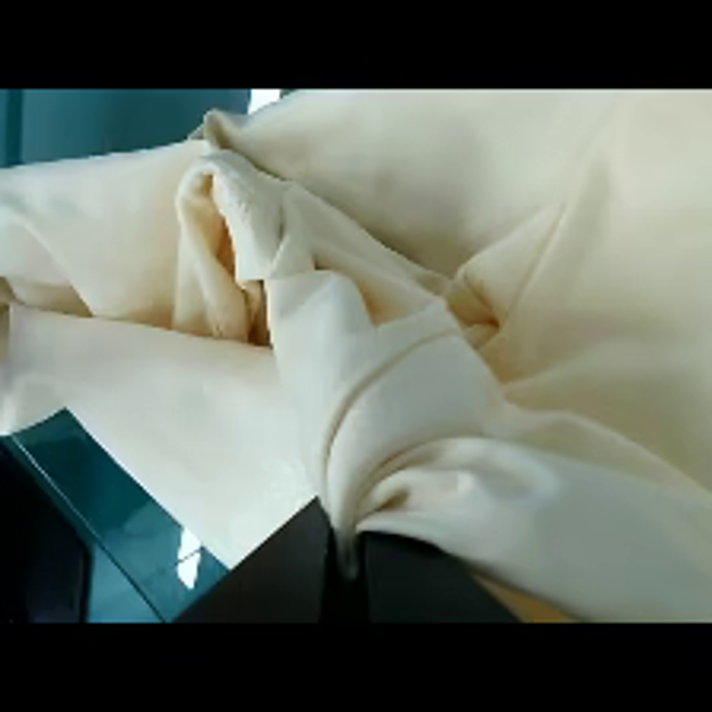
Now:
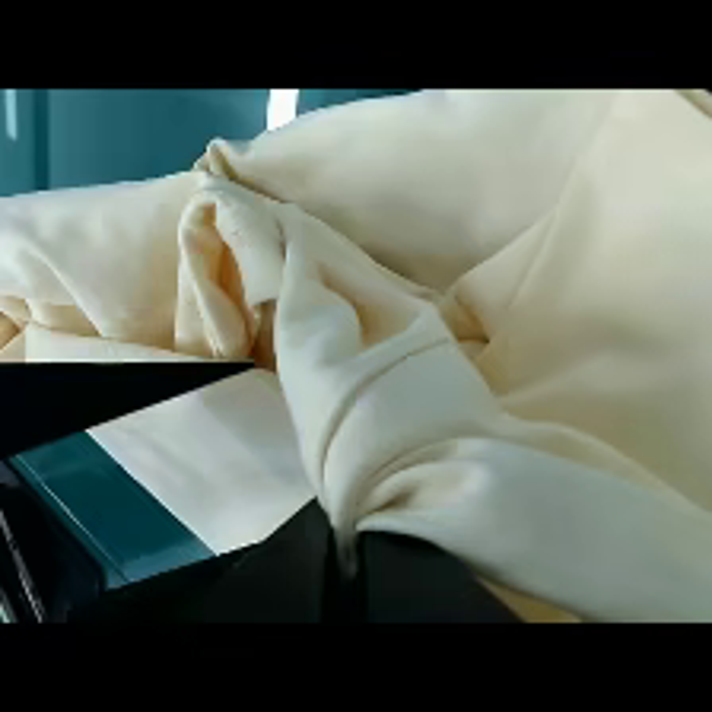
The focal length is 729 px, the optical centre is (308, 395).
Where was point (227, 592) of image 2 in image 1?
on the gripper
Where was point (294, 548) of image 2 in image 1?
on the gripper
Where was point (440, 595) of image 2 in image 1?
on the gripper
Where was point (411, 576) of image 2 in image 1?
on the gripper
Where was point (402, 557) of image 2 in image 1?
on the gripper
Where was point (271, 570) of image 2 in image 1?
on the gripper
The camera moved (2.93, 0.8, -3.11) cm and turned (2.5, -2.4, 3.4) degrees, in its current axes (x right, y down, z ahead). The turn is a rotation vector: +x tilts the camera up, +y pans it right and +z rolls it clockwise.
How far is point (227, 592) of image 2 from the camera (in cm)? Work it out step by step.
Match in image 1: it moves with the camera, so can't triangulate
Depth ≈ 11.4 cm
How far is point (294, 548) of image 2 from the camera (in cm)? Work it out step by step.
Match in image 1: it moves with the camera, so can't triangulate
Depth ≈ 13.2 cm
